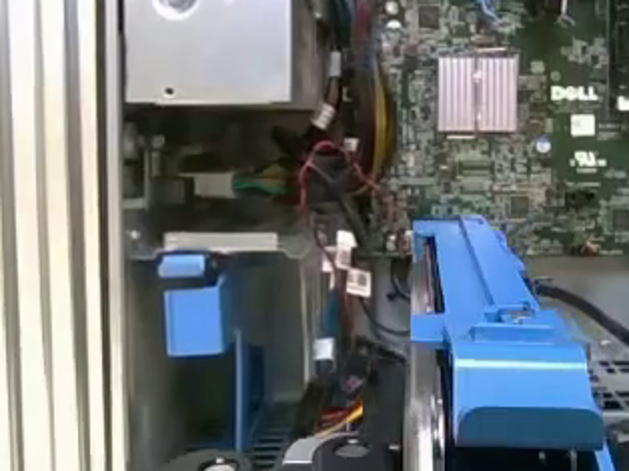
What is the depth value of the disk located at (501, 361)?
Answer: I'd estimate 9.8 centimeters.
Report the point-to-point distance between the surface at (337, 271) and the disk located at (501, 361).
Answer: approx 30.1 centimeters
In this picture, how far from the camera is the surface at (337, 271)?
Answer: About 39.9 centimeters.
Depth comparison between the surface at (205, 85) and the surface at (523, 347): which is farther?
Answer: The surface at (205, 85) is further.
